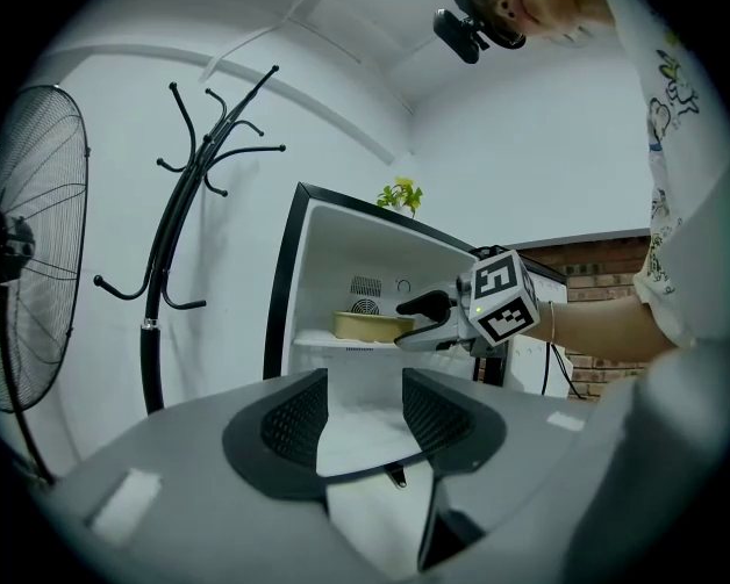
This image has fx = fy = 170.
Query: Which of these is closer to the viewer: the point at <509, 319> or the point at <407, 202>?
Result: point at <509, 319>
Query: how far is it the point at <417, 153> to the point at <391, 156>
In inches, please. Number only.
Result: 12.0
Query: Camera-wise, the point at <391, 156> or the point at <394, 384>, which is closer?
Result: point at <394, 384>
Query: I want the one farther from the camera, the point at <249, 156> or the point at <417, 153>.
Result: point at <417, 153>
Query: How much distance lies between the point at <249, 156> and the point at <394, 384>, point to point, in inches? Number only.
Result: 39.3
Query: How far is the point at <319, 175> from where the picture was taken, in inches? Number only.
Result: 28.2
